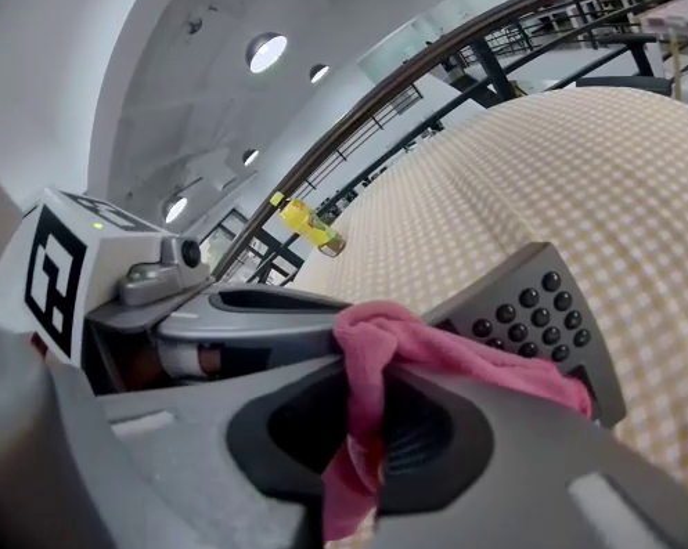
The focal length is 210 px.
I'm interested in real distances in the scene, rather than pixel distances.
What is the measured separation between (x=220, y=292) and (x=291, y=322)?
6.4cm

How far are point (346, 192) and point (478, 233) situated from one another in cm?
82.9

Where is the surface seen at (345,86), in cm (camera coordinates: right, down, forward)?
(-9.7, -586.2, 503.4)

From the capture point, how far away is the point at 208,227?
18.504 ft

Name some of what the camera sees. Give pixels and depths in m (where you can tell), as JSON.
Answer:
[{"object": "pink cloth", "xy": [476, 364]}, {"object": "yellow bottle", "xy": [308, 223], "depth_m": 0.544}]

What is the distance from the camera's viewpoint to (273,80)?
3966 mm

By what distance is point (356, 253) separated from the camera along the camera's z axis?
0.51m

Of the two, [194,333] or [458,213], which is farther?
[458,213]

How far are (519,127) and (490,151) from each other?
0.294 ft

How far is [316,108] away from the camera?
17.985 ft

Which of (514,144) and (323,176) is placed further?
(323,176)

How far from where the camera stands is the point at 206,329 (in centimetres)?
9.1

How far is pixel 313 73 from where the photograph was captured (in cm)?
397.3

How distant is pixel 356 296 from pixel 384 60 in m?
7.82

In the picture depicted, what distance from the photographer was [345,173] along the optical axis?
661.5 cm

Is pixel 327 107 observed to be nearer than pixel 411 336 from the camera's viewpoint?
No

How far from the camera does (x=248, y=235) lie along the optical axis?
1274 millimetres

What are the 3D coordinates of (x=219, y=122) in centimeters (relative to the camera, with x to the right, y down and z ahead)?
(-328.0, -372.5, 411.5)
